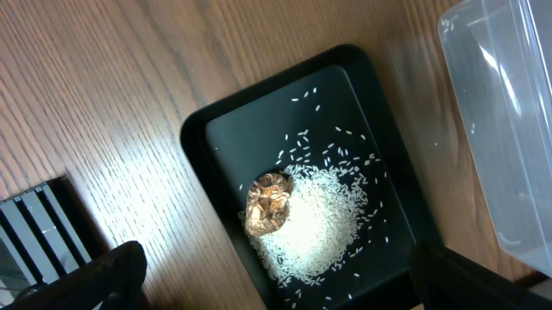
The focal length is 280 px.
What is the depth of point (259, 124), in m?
0.29
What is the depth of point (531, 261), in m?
0.29
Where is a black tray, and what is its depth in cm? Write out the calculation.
Position in the image: (235, 132)
Edges: (233, 241), (409, 160)
Size in the image = sqrt((409 - 233)^2 + (241 - 160)^2) = 194 px
Actual size ≈ 19.3 cm
Distance = focal length * actual size / size in the image = 280 * 19.3 / 194 = 27.9 cm
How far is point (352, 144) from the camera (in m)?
0.30
